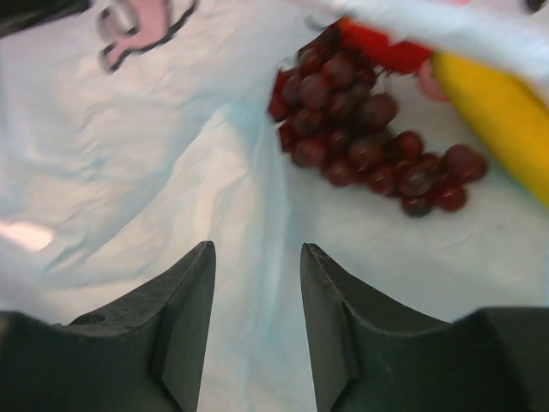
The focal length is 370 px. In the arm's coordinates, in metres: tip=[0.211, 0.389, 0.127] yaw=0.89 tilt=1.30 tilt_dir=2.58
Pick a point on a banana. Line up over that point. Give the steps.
Banana: at (516, 129)
Where the gripper would land: (328, 298)
Offset right in the picture ≈ 0.126 m
Offset up in the picture ≈ 0.085 m
Picture right, in the arm's axes = (cos(yaw), sin(yaw)) = (cos(0.89), sin(0.89)) = (0.629, 0.777)
Picture up, in the arm's axes = (-sin(yaw), cos(yaw)) = (-0.777, 0.629)
Move = offset right × picture right + offset up × picture up = 0.126 × (0.629, 0.777) + 0.085 × (-0.777, 0.629) = (0.013, 0.151) m
Goal = tip + move = (0.211, 0.389) + (0.013, 0.151) = (0.224, 0.540) m
Distance to move = √(0.013² + 0.151²) = 0.152 m
Already lined up (within 0.02 m)? 0.152 ≥ 0.02, so no
